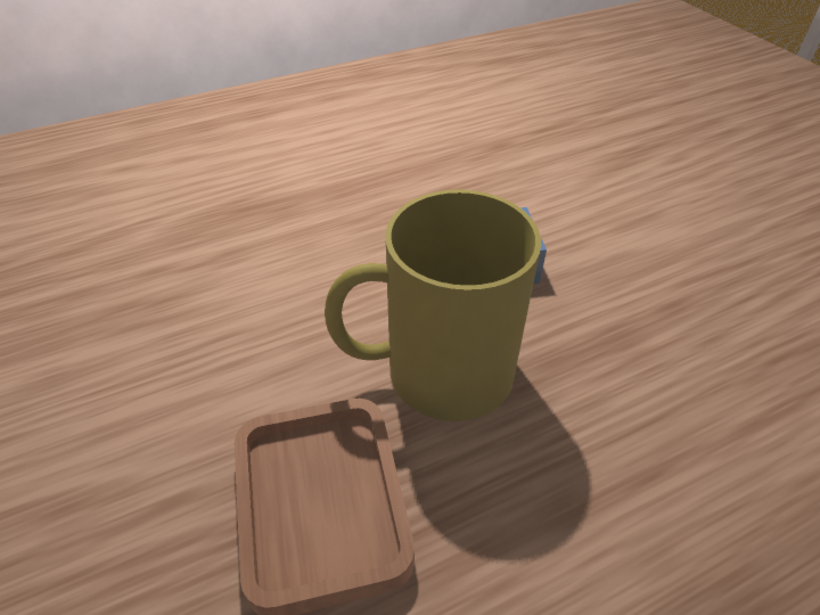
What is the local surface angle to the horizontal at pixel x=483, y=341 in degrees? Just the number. 90
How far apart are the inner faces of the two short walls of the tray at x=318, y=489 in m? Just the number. 0.09
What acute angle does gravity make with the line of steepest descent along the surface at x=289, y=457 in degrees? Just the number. 90
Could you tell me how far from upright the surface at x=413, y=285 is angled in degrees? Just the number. 0
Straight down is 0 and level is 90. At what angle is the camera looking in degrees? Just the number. 44
